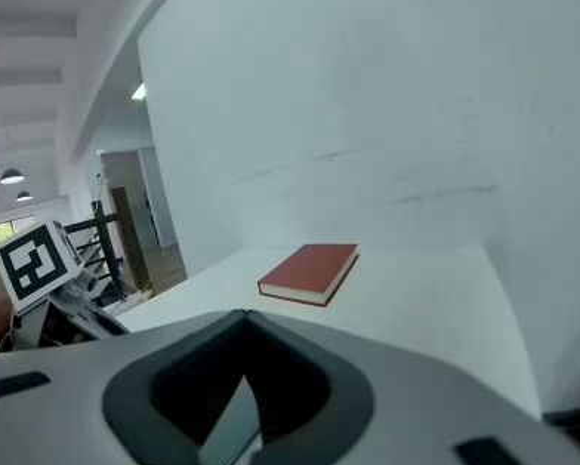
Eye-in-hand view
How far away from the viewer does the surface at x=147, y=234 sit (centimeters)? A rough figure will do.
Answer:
I'd say 437 cm.
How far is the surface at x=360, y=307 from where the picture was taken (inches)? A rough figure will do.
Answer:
Maybe 17 in.
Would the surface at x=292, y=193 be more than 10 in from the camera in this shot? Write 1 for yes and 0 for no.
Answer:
1
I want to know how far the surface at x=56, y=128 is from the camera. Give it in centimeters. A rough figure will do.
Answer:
280 cm, roughly.
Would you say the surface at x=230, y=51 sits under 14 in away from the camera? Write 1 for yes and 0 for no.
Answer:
0
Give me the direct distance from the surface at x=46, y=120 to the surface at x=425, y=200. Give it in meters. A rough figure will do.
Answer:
~6.02 m
